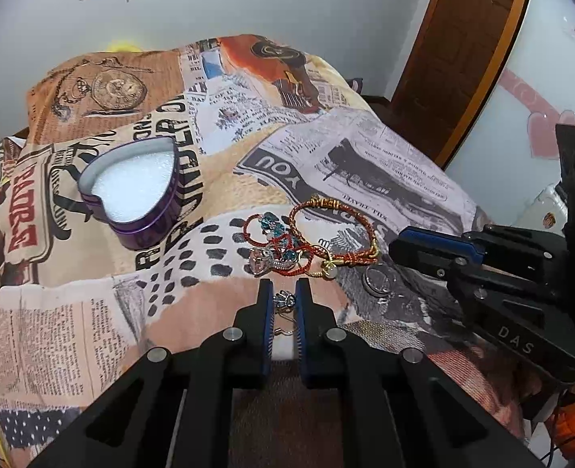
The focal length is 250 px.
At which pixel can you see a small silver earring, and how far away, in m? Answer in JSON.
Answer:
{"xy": [283, 300], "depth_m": 0.130}

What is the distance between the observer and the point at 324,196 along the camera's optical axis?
0.651 ft

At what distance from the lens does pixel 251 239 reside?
6.02 inches

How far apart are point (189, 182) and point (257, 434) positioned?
20.7 cm

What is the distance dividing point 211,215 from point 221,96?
0.246 metres

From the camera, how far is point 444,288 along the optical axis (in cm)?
14.0

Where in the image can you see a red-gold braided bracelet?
(335,229)

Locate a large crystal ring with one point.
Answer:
(262, 261)

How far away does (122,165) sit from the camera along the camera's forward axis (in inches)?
7.34

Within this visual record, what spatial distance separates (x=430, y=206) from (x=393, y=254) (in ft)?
0.416

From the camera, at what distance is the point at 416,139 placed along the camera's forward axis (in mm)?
1731

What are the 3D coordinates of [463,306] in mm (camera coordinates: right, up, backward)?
(81, -34, -90)

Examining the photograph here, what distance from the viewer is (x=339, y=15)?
111.4cm

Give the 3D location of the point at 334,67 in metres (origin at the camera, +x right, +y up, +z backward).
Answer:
(0.349, 1.204, -1.483)

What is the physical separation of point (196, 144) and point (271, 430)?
0.843 ft

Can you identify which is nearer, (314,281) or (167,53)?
(314,281)

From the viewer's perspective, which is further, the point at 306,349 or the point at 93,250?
the point at 93,250

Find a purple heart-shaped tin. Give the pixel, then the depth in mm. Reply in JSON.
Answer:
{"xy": [140, 194], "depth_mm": 174}

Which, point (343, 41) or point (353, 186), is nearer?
point (353, 186)

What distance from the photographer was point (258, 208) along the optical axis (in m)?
0.167

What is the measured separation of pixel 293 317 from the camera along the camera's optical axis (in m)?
0.123
